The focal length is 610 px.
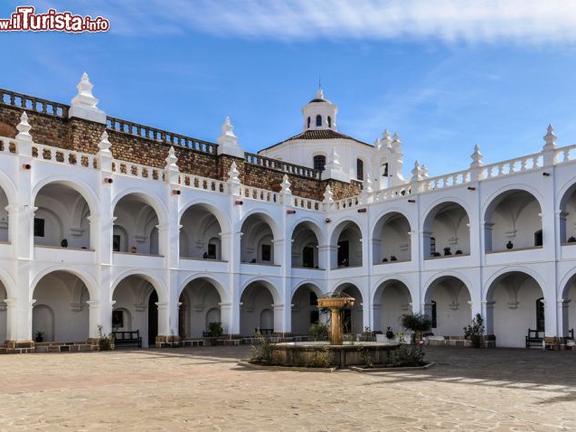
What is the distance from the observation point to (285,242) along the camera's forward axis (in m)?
29.9

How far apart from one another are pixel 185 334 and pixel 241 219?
247 inches

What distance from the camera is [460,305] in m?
29.1

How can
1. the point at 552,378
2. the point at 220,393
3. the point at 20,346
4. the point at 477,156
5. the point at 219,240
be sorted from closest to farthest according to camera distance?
the point at 220,393 → the point at 552,378 → the point at 20,346 → the point at 477,156 → the point at 219,240

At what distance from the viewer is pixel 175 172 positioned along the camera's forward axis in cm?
2606

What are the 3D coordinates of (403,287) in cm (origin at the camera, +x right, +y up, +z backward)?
(601, -373, -3171)

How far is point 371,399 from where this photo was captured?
9571mm

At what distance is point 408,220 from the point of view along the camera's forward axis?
2882 centimetres

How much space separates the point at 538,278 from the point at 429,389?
46.3 feet

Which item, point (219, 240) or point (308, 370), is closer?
point (308, 370)

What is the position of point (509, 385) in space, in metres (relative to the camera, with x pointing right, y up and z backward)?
(4.18, -3.20, -11.47)

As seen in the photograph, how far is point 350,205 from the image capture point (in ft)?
104

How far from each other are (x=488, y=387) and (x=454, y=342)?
50.0 ft

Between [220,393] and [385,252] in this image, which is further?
[385,252]

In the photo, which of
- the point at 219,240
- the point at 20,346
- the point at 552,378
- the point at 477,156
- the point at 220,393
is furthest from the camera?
the point at 219,240

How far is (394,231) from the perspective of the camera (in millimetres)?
32089

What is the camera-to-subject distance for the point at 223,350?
2289 centimetres

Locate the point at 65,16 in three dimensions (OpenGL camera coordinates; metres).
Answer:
(-7.27, 6.52, -20.17)

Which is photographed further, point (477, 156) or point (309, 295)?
point (309, 295)

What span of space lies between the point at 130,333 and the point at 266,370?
14275mm

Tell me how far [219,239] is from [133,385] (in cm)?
1993

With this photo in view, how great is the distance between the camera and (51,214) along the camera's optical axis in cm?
2529

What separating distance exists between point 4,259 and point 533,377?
669 inches
